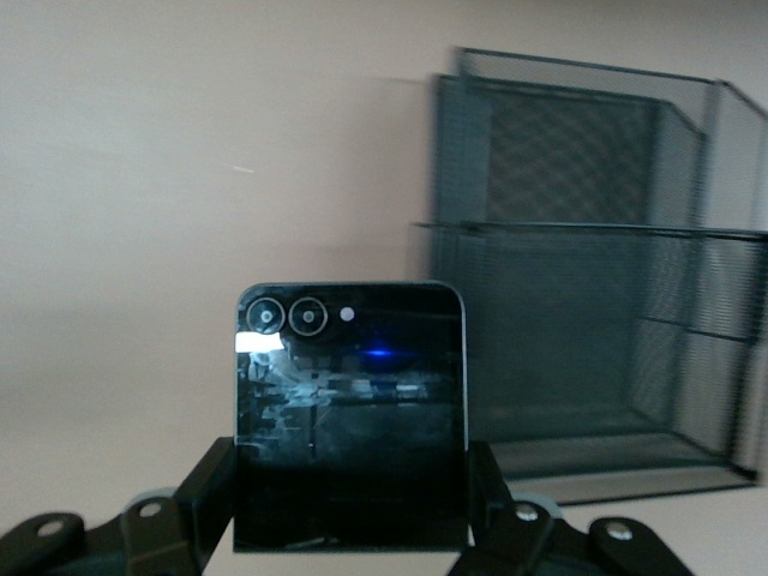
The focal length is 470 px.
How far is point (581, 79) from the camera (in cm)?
44.9
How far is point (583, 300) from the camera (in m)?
0.471
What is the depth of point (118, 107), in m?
0.378
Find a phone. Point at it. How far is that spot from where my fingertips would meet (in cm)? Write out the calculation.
Where the fingertips would meet: at (356, 458), depth ~ 16.4 cm
Phone: at (351, 411), depth ~ 15.2 cm
Forward = object depth - fingertip depth = 15.2 - 16.4 = -1.2 cm
Right of the fingertips ~ -0.1 cm
Down from the fingertips ~ -2.0 cm
Straight-line distance = sqrt(forward**2 + right**2 + down**2) = sqrt((-1.2)**2 + (-0.1)**2 + (-2.0)**2) = 2.3 cm
